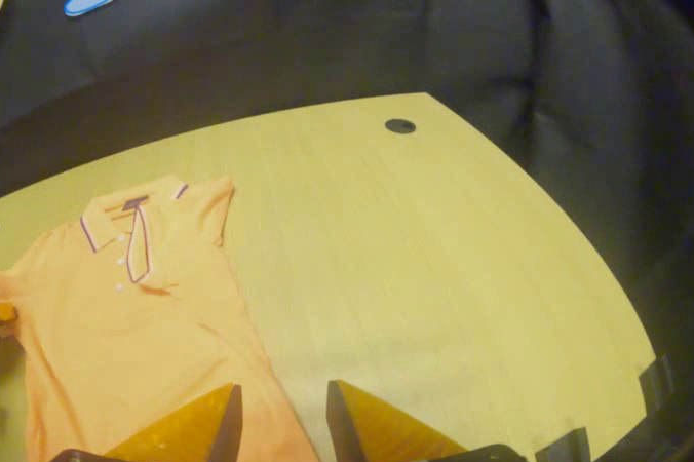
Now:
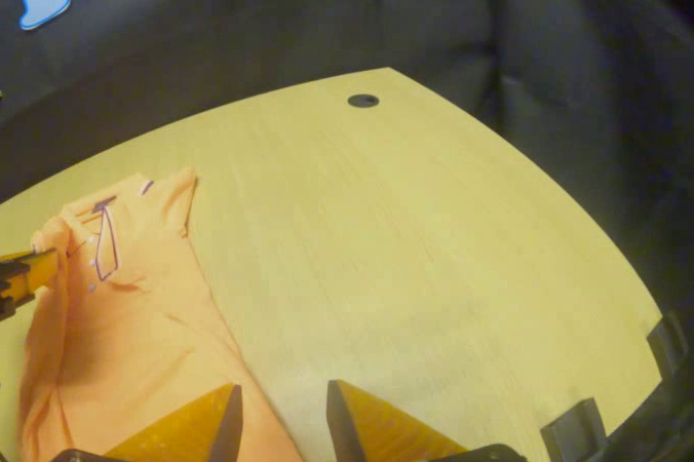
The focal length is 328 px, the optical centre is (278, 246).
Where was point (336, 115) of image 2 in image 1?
[372, 137]
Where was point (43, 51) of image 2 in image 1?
[85, 41]
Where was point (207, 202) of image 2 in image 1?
[244, 213]
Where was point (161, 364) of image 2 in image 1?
[190, 370]
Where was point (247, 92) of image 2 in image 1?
[286, 104]
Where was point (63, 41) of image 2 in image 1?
[106, 33]
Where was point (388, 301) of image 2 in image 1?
[412, 326]
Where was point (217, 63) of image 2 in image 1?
[260, 72]
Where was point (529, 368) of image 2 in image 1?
[530, 396]
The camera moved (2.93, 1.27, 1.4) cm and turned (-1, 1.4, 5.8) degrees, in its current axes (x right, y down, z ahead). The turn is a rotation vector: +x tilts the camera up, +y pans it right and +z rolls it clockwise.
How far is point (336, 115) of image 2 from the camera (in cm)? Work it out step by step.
Same point in image 1: (372, 137)
Lens distortion: too large to triangulate
Depth by eye ≈ 47.5 cm
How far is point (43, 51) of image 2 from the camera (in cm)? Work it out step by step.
Same point in image 1: (85, 41)
Lens distortion: too large to triangulate
Depth by eye ≈ 37.9 cm
